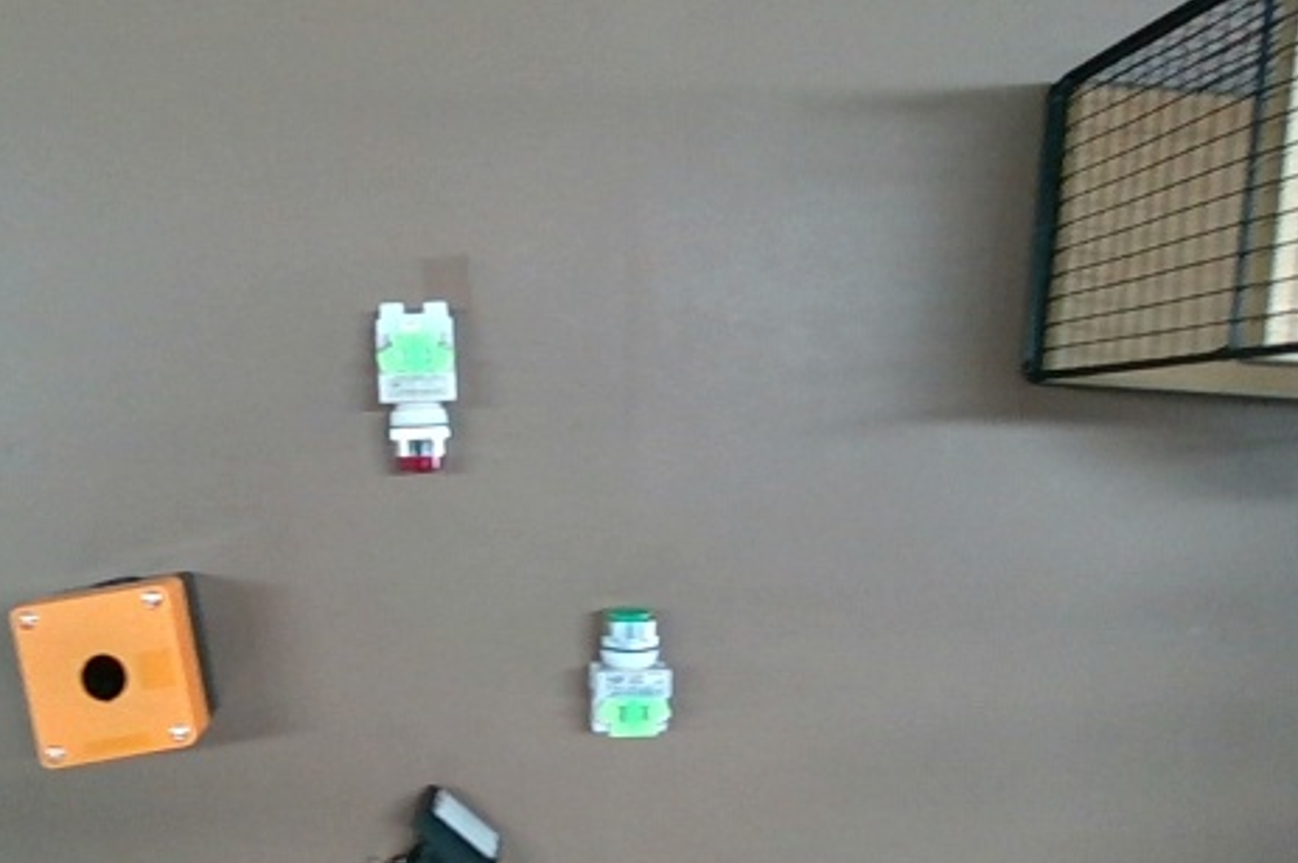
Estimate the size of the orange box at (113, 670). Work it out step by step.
Actual size ≈ 8.1 cm
Edges: (23, 685), (203, 656)
Size in pixels = √((203 − 23)² + (685 − 656)²) = 182 px
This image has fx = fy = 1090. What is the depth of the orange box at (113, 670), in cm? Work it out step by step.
Depth = focal length × actual size ÷ size in pixels = 1090 × 8.1 ÷ 182 = 48.5 cm
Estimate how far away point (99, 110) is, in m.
0.530
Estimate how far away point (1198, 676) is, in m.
0.606
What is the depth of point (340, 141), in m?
0.541
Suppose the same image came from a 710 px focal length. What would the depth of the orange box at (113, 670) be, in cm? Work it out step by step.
Depth = focal length × actual size ÷ size in pixels = 710 × 8.1 ÷ 182 = 31.6 cm
